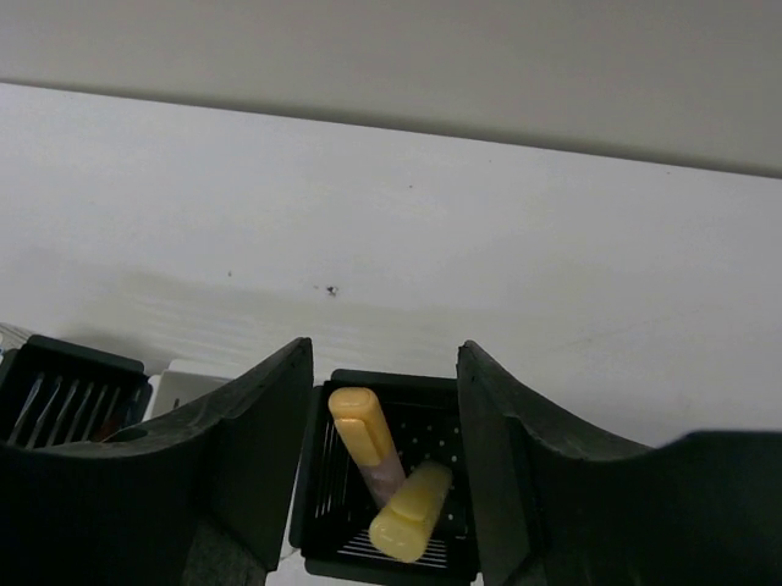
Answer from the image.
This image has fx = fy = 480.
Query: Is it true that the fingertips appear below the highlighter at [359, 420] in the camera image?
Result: no
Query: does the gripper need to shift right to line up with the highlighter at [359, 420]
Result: no
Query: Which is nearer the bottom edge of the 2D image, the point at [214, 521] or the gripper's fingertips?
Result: the point at [214, 521]
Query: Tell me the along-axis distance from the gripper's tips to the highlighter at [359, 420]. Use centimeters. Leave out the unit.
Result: 1.4
